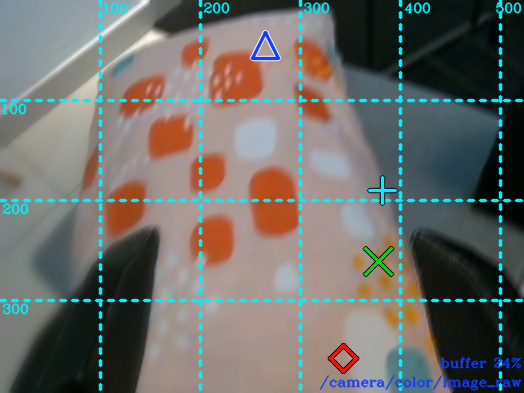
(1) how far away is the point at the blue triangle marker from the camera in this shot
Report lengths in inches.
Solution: 24in
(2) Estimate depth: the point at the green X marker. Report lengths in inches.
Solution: 16in
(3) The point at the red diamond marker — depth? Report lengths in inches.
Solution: 14in
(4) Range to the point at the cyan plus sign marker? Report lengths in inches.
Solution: 19in
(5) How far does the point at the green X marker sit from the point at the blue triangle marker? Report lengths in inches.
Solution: 14in
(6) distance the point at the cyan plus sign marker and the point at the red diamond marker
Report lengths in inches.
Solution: 8in
